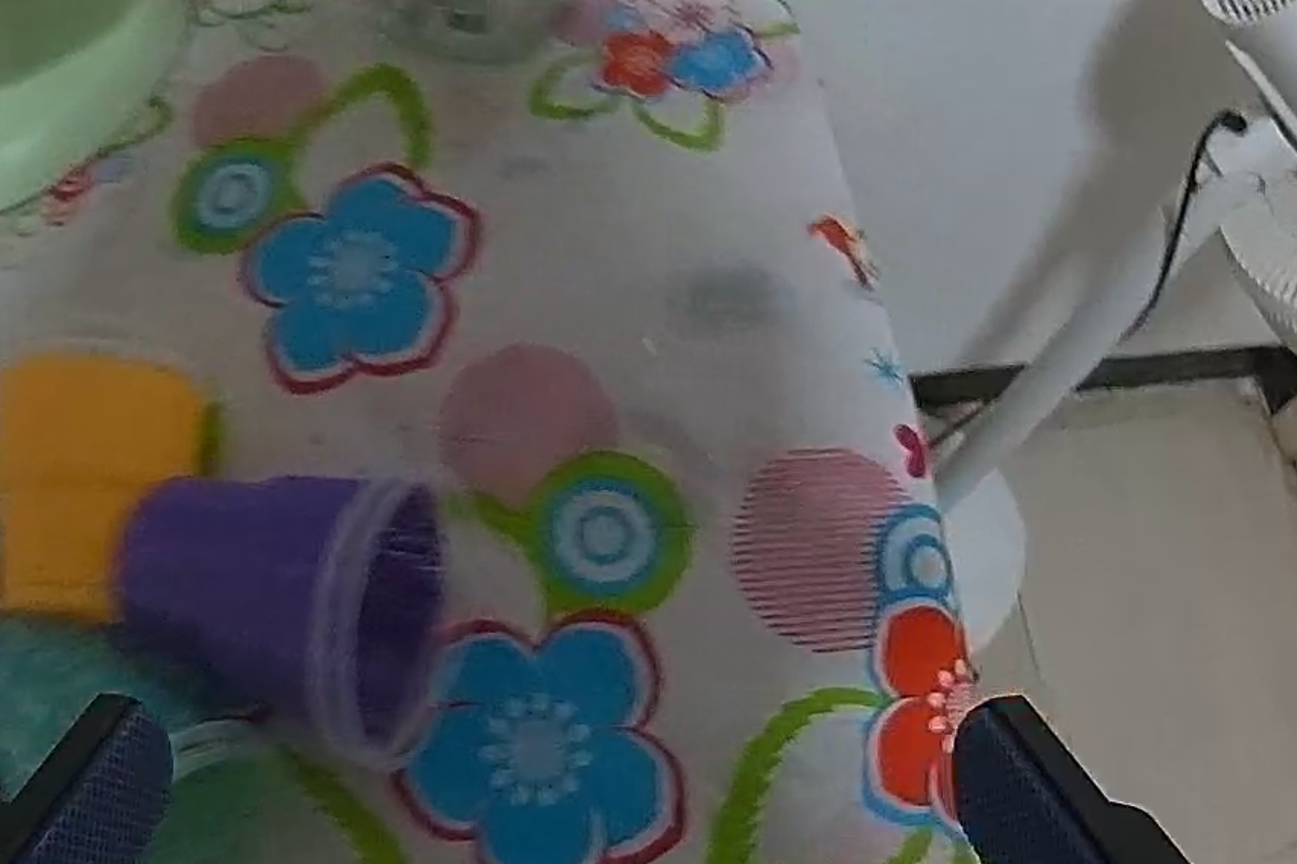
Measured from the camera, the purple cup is 8 inches away.
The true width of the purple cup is 2 inches.
